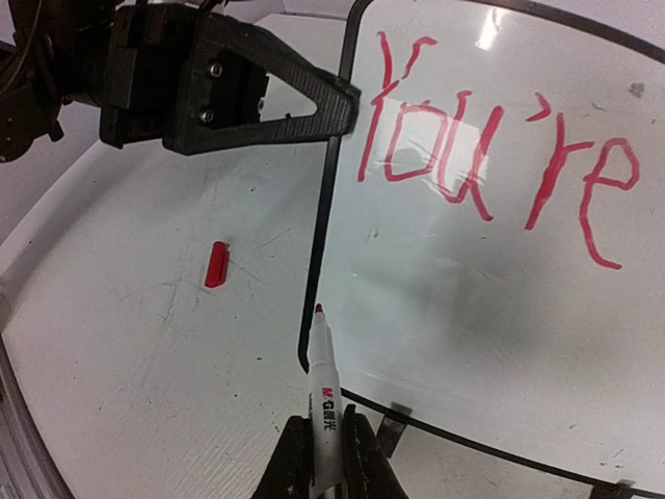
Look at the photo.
Q1. What's the camera's distance to the white red-tipped marker near (x=322, y=364)?
A1. Seen from the camera, the white red-tipped marker near (x=322, y=364) lies at a depth of 11.0 cm.

Q2. Calculate the distance from the white red-tipped marker near (x=322, y=364) to pixel (x=243, y=122).
A2. Between the white red-tipped marker near (x=322, y=364) and pixel (x=243, y=122), the distance is 11.8 cm.

Q3. Depth to pixel (x=25, y=163), please.
A3. Pixel (x=25, y=163) sits 42.7 cm from the camera.

Q4. For this image, determine the depth of pixel (x=54, y=351).
A4. The camera's distance to pixel (x=54, y=351) comes out to 28.8 cm.

Q5. please estimate depth for pixel (x=540, y=96)
A5. The range from the camera to pixel (x=540, y=96) is 10.8 cm.

